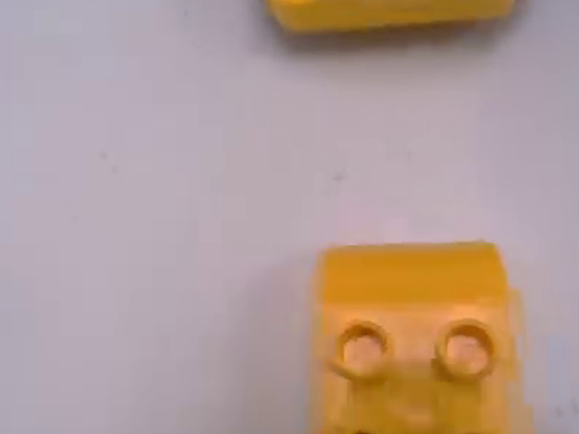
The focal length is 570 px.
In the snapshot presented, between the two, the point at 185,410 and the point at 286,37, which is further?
the point at 286,37

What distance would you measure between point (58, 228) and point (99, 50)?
0.048 m

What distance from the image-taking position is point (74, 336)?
121 mm

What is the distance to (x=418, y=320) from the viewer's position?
8.7 cm

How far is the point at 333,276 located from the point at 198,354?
37 millimetres

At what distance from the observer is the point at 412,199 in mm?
119

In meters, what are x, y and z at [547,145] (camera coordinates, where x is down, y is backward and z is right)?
(-0.014, -0.119, 0.053)

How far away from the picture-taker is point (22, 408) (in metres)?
0.117

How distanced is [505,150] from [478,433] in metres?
0.063

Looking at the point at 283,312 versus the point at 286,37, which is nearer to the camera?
the point at 283,312

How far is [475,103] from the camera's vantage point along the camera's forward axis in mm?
125

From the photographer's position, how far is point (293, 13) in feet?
0.396

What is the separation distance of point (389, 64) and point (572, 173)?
0.046 meters

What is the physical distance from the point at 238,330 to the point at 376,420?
41 millimetres

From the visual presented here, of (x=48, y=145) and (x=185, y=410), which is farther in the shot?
(x=48, y=145)

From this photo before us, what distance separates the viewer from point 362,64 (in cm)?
13.2

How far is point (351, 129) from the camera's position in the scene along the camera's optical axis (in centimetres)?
12.7

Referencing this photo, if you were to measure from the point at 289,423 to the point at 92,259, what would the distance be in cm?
5.7

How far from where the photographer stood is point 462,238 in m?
0.115

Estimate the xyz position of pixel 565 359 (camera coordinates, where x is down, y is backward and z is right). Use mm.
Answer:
(27, -104, 52)

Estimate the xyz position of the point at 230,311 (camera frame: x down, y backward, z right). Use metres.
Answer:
(0.020, -0.117, -0.012)
